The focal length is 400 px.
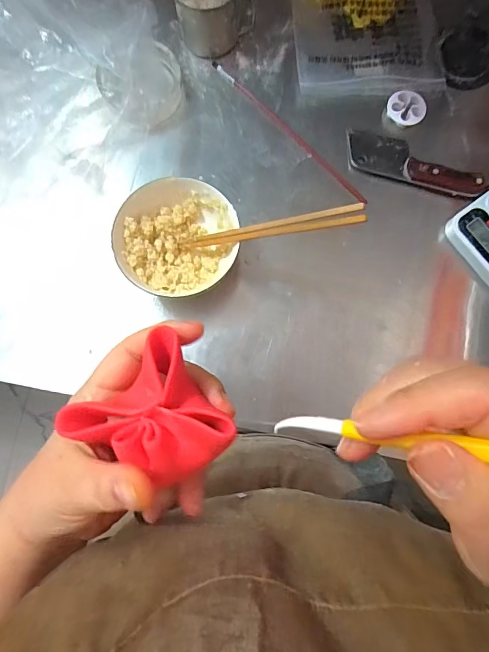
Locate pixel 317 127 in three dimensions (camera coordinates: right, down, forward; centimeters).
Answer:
(9.7, -26.3, 53.4)

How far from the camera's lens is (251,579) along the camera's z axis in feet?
0.492

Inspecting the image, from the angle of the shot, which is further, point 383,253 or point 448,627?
point 383,253

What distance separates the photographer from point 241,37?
21.39 inches

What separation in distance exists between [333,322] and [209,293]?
155 millimetres

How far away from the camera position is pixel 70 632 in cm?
15.7

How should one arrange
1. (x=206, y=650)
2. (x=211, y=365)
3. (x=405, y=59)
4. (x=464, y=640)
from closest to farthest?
1. (x=206, y=650)
2. (x=464, y=640)
3. (x=211, y=365)
4. (x=405, y=59)

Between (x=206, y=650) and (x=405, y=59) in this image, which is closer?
(x=206, y=650)

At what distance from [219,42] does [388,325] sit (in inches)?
17.07

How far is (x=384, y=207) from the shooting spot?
0.501 metres

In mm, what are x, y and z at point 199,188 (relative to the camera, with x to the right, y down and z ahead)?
(-51, -156, 457)

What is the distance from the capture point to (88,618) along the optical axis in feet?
0.527

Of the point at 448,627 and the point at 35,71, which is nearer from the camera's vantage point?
the point at 448,627

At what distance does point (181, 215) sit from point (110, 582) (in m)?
0.384

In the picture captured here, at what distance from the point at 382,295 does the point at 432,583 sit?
1.206 ft

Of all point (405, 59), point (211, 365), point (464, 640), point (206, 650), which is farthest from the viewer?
point (405, 59)

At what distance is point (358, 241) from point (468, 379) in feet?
1.316

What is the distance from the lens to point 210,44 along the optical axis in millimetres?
535

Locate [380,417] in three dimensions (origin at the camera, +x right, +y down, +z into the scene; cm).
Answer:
(4.5, 3.0, 13.3)

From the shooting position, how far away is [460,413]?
0.401ft

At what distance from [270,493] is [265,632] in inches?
4.27

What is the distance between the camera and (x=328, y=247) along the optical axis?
0.503m

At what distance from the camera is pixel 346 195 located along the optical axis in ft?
1.688
